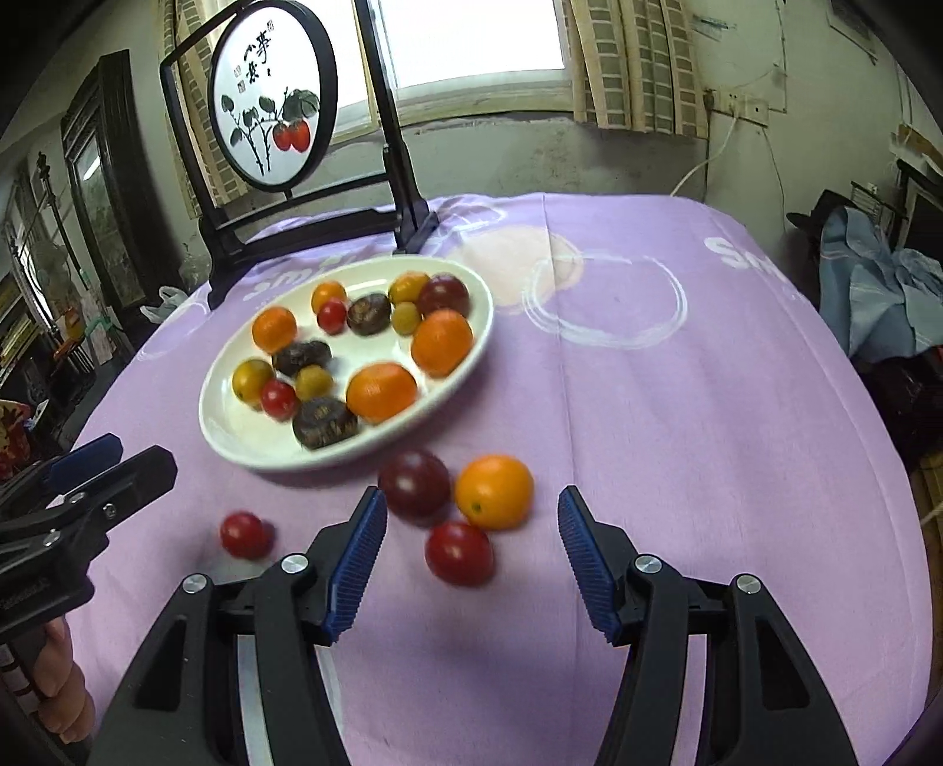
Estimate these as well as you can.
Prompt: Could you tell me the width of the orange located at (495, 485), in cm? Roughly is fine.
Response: 4

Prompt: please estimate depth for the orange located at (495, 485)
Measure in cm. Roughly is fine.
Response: 16

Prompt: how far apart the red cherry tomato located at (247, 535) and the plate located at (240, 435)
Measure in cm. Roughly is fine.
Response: 10

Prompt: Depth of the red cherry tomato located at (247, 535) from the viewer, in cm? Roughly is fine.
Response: 17

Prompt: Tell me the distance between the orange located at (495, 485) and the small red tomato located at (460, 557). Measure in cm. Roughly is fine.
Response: 4

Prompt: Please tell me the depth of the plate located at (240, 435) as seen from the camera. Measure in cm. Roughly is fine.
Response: 24

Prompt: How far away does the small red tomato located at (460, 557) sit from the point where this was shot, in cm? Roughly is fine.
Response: 15

